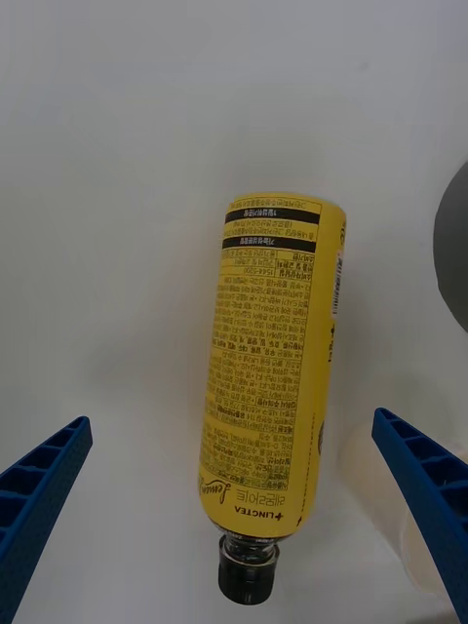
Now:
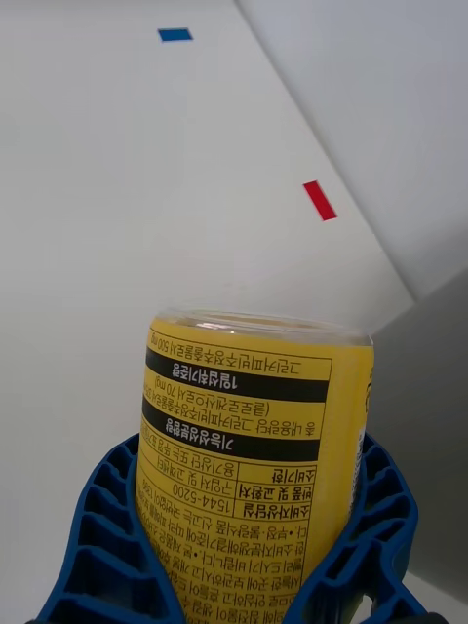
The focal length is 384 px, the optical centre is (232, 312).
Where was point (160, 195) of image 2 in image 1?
out of view
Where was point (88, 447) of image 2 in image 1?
[208, 206]
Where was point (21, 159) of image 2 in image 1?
out of view
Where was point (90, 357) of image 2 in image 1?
[208, 102]
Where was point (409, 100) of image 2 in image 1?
out of view
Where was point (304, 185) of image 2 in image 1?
out of view
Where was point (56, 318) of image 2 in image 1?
[166, 47]
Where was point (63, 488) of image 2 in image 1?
[184, 246]
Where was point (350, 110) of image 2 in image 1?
out of view
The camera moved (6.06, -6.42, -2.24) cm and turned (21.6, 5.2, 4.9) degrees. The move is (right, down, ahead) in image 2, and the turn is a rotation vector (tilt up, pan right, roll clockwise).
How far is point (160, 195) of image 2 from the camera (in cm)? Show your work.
Same point in image 1: out of view, so can't triangulate
Depth by eye ≈ 34.8 cm
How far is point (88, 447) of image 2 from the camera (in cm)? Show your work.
Same point in image 1: (208, 206)
Lens distortion: small
Without the rotation = (208, 206) rotated by (-21.6, -5.2, -4.9) degrees = (171, 357)
Disparity in y = 357 - 447 = -90 px
Pixels from centre = 357 - 312 = 45 px
Depth = (focal length * move down - pixels from centre * move ahead) / disparity = (384 * (-6.42) - 45 * (-2.24)) / (-90) = (-2465.28 - (-100.8)) / (-90) = -2364.48 / (-90) = 26.3 cm
